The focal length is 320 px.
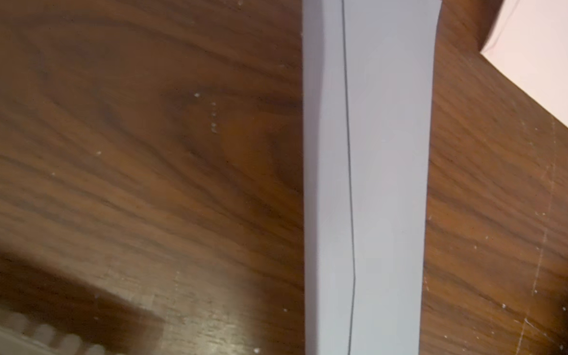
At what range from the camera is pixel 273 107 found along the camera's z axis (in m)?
0.151

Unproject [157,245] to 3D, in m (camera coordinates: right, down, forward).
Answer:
(-0.056, 0.029, 0.147)

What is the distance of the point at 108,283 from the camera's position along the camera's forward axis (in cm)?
14.4

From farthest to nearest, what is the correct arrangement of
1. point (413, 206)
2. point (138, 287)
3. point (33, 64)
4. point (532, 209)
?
point (532, 209) → point (413, 206) → point (138, 287) → point (33, 64)

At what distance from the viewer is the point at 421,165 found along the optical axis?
0.572ft

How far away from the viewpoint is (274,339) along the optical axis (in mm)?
170

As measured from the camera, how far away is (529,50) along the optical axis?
7.14 inches

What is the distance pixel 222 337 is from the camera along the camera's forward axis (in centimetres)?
16.2

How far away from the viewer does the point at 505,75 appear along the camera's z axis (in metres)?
0.180

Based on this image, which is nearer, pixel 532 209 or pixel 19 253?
pixel 19 253

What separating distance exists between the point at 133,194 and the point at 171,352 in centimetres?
7.4

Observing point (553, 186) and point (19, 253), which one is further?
point (553, 186)

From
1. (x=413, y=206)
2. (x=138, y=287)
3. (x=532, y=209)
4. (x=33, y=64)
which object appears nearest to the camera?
(x=33, y=64)

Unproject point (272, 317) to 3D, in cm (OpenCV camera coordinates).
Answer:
(-0.5, 6.9, 16.8)

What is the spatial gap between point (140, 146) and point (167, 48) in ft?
0.129

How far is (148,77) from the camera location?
0.445ft

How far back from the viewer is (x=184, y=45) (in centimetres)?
13.7

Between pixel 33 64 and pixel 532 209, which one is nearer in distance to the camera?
pixel 33 64

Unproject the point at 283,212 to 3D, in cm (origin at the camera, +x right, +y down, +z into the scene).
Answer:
(0.0, 1.7, 16.0)

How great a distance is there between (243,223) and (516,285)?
196mm

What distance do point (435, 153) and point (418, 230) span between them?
4.2 cm

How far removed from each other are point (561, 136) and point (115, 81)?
0.841 ft

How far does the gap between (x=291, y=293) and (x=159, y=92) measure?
110 mm
